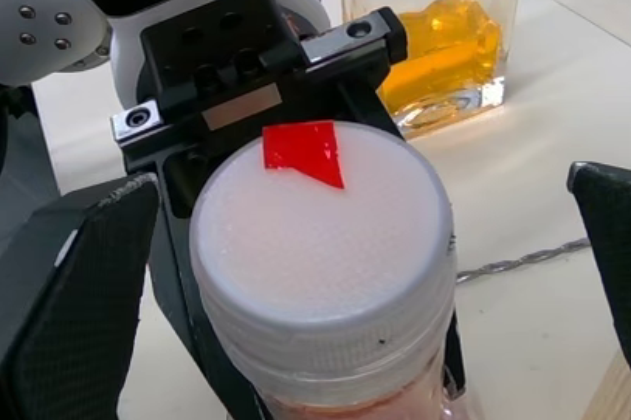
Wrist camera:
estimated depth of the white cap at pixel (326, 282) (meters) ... 0.077
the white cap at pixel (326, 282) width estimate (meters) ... 0.033
